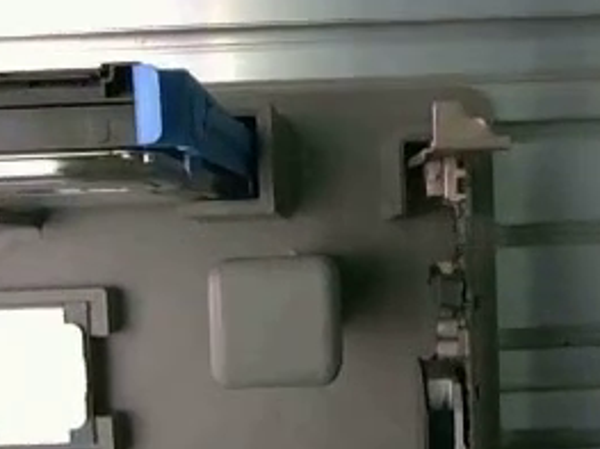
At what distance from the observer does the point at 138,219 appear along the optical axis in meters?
0.344

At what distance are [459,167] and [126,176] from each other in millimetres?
99

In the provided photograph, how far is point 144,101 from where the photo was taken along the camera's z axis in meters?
0.184

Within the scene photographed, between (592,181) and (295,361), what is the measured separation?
0.181 m

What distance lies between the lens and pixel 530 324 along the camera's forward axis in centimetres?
33.6

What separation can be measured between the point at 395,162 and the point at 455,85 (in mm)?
56

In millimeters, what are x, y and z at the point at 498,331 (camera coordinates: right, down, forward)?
(76, 41, 336)

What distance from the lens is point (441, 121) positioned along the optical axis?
217mm

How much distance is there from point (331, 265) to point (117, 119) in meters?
0.056

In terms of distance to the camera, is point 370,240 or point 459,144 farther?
point 370,240

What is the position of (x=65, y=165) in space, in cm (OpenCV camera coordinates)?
(-5.0, -1.3, 19.9)

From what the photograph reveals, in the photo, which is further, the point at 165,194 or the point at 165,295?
the point at 165,295

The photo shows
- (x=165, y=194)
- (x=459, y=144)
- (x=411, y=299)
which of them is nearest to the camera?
(x=459, y=144)

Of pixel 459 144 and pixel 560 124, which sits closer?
pixel 459 144

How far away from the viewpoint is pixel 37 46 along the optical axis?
0.359 m

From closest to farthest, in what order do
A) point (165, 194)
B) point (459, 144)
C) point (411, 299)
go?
point (459, 144)
point (165, 194)
point (411, 299)

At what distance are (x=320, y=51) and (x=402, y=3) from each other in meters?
0.036

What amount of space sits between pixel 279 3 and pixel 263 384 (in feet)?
0.620

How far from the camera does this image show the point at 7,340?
332 mm

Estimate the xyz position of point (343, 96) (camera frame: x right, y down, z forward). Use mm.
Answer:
(17, -48, 340)

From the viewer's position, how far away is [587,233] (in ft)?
1.095

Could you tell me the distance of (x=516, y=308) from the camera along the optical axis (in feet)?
1.103

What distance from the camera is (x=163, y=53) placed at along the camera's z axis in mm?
353
